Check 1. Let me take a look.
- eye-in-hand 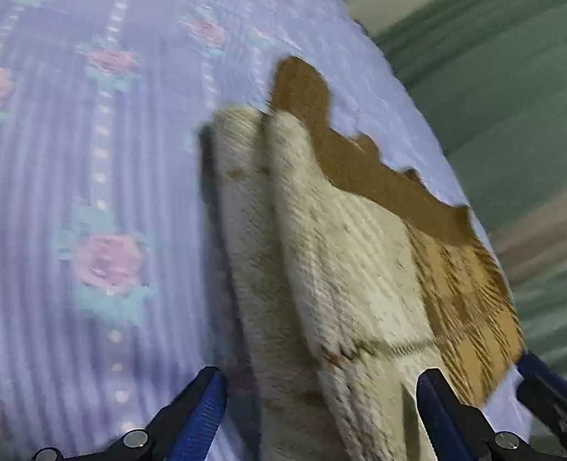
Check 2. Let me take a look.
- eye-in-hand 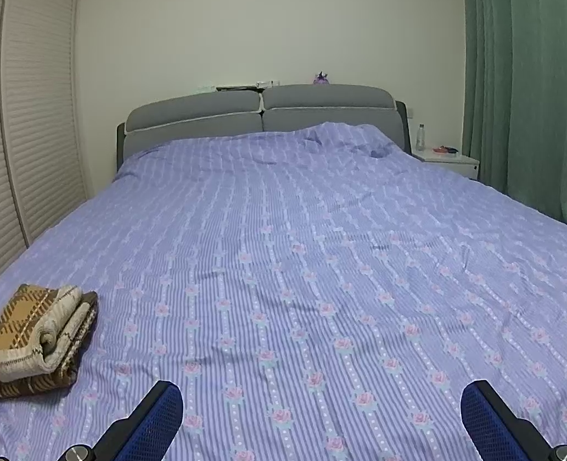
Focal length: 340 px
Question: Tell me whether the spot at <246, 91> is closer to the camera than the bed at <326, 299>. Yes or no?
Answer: no

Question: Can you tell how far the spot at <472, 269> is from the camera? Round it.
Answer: 0.53 meters

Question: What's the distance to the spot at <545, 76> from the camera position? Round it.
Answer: 1.33 meters

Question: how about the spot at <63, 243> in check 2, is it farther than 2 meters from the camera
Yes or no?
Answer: no

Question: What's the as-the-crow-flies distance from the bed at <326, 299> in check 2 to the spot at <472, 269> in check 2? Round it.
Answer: 0.28 meters

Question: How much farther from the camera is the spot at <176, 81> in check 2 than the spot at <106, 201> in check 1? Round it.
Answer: 2.03 meters

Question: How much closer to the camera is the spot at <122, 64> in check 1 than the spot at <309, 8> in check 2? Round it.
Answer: 1.90 meters

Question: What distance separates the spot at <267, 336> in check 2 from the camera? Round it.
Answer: 0.42 meters

